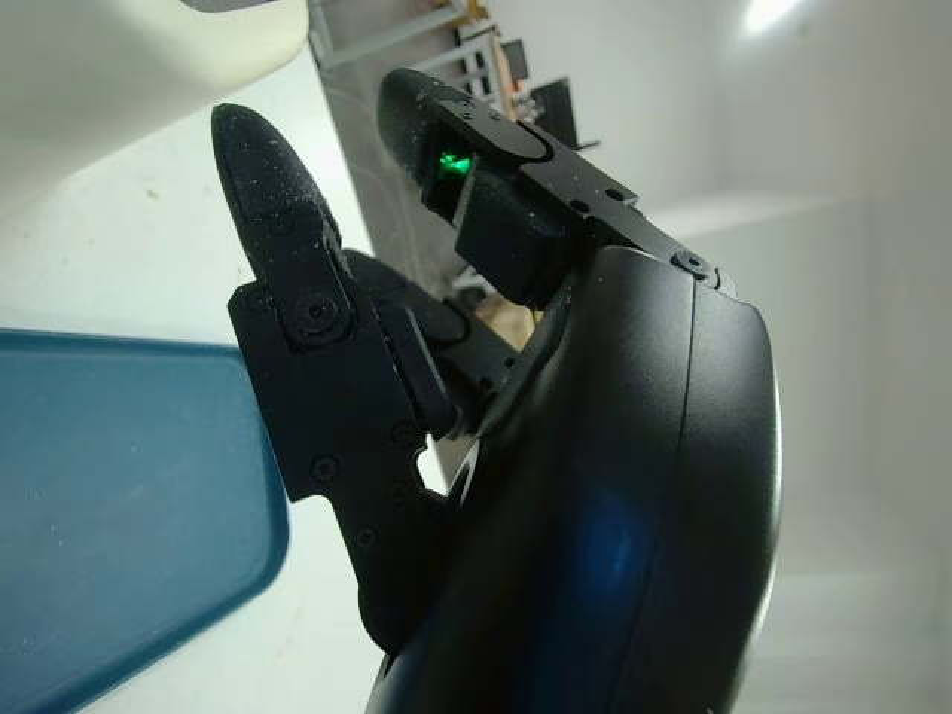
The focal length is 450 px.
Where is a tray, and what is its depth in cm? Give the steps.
Location: (104, 506)
Opposite edges: (144, 341), (144, 665)
Apparent size = 665 - 341 = 324 px
Physical size: about 17.0 cm
Distance from the camera = focal length * physical size / apparent size = 450 * 17.0 / 324 = 23.6 cm
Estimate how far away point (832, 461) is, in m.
3.013
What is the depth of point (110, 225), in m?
0.259
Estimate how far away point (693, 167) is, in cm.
320.0
